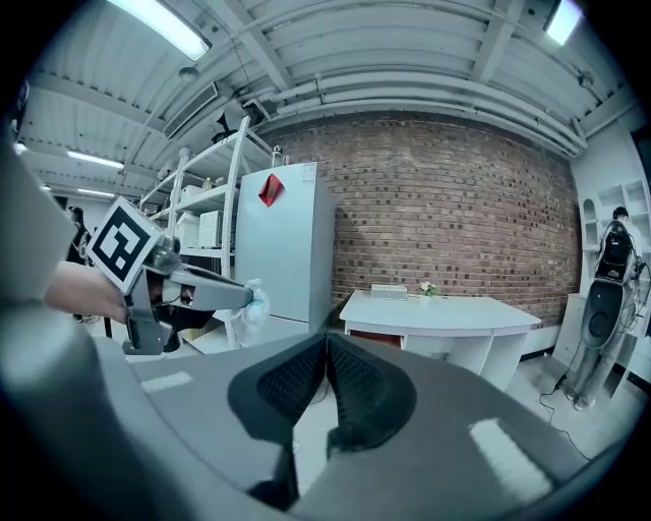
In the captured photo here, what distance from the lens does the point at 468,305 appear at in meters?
0.80

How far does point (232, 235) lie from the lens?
93.7 cm

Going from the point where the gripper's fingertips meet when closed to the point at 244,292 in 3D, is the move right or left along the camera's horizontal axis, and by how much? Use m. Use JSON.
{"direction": "left", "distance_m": 0.103}

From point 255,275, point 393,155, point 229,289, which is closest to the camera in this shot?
point 229,289

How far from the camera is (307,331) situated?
756 millimetres

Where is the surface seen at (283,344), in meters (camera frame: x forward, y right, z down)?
(0.088, -0.028, 0.055)

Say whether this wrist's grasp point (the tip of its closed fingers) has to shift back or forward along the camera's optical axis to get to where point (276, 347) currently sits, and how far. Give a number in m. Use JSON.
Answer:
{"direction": "back", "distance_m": 0.025}

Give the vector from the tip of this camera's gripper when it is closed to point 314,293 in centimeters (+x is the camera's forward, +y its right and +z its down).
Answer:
(73.7, -6.7, 14.5)

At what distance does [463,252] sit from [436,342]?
756 mm

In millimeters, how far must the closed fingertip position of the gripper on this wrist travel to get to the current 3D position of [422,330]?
741

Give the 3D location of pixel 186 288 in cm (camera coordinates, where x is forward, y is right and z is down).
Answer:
(13.3, -15.6, 3.3)

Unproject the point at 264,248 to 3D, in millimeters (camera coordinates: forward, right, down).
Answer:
(805, -344, -51)

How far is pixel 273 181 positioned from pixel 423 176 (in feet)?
3.92

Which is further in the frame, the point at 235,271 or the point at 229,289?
the point at 235,271

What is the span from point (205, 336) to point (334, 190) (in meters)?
1.84

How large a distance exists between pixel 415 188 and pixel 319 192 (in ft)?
2.83

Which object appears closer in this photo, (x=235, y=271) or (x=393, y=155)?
(x=235, y=271)

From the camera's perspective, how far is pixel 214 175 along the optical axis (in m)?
1.29

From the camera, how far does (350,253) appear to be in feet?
4.25

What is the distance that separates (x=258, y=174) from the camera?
2.653 ft

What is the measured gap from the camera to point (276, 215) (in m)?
0.78

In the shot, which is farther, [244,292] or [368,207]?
[368,207]

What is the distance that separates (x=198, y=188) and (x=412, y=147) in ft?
6.29

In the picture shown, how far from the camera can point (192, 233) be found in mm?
1072

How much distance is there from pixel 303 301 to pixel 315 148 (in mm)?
1462

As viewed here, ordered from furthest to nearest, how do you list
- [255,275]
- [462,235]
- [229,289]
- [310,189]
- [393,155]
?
[393,155], [462,235], [255,275], [310,189], [229,289]

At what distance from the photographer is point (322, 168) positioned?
1.34 metres
